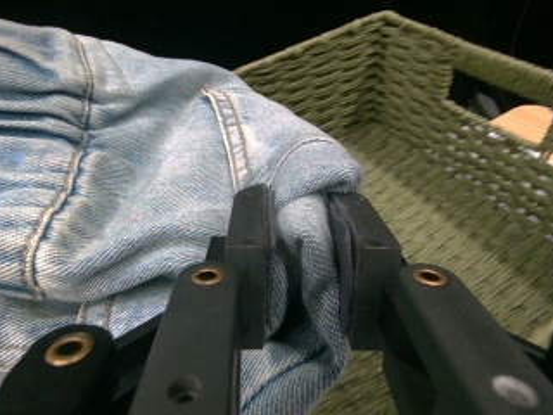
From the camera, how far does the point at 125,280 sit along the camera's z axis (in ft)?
0.38

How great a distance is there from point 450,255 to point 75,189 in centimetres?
25.3

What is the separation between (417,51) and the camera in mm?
303

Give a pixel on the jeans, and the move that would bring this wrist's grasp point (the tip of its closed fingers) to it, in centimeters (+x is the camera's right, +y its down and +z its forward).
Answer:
(301, 234), offset (0.0, 0.0, -2.0)

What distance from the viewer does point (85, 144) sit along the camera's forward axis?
151 millimetres

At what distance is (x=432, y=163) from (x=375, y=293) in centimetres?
29.5

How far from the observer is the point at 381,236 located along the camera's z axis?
0.268ft

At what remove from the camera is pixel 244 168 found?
133 millimetres

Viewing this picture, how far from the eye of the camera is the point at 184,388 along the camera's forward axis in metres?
0.05

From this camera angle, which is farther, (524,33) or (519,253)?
(524,33)

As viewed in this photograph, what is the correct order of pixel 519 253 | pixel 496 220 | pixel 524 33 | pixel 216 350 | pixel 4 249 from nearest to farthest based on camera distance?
pixel 216 350 → pixel 4 249 → pixel 519 253 → pixel 496 220 → pixel 524 33

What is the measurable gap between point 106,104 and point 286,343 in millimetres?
126

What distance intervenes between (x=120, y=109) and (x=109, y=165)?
2.8cm

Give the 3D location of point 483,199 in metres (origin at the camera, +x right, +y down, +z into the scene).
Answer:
(0.168, -0.006, 0.309)

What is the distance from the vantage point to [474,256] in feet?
0.91

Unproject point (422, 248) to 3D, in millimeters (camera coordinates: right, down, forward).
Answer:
(111, 31, 287)

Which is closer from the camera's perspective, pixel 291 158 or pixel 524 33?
pixel 291 158

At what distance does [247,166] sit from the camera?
0.435 ft
